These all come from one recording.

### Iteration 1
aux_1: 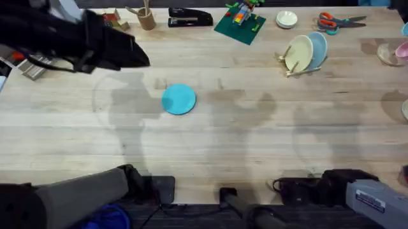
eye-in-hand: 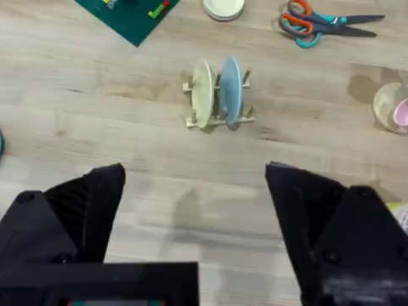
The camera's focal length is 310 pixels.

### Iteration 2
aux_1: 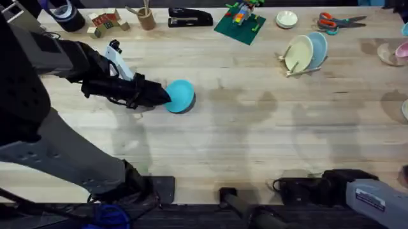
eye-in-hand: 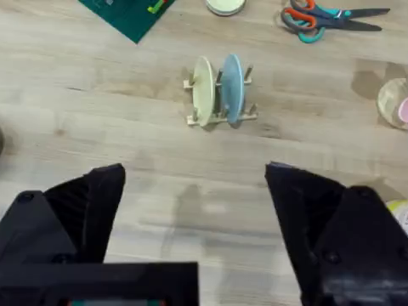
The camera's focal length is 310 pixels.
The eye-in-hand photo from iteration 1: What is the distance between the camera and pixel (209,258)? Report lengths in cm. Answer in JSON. {"result_cm": 53.9}
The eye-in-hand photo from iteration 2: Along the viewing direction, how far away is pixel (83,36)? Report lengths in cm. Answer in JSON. {"result_cm": 58.1}
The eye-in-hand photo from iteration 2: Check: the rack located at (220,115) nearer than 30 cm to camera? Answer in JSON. {"result": false}
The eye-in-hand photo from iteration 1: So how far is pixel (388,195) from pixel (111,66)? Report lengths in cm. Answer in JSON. {"result_cm": 57.0}
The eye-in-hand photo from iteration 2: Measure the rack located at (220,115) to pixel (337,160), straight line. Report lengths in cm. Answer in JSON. {"result_cm": 23.2}
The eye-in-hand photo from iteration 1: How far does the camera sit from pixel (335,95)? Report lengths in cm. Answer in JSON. {"result_cm": 61.3}
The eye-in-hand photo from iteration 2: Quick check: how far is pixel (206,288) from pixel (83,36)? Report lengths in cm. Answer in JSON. {"result_cm": 51.1}
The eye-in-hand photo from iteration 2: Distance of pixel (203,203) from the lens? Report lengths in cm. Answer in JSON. {"result_cm": 55.1}
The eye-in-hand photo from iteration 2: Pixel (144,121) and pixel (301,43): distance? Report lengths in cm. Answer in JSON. {"result_cm": 34.1}
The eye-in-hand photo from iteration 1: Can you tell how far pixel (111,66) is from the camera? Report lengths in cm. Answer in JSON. {"result_cm": 58.6}
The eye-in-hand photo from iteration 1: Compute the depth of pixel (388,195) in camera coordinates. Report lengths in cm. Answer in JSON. {"result_cm": 58.6}
